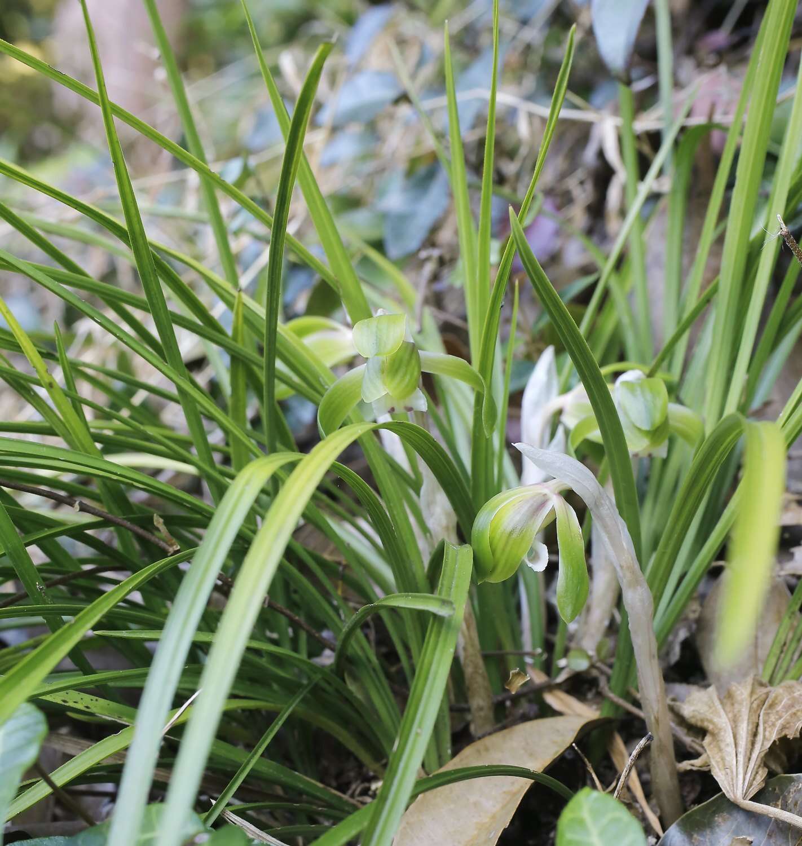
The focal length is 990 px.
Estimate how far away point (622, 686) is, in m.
0.286
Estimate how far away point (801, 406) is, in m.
0.250
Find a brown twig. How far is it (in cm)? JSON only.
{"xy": [284, 613], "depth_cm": 27.6}
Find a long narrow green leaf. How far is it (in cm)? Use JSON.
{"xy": [501, 287], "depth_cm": 24.1}
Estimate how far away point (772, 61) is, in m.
0.255
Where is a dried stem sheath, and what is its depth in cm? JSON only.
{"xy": [634, 612], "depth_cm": 24.2}
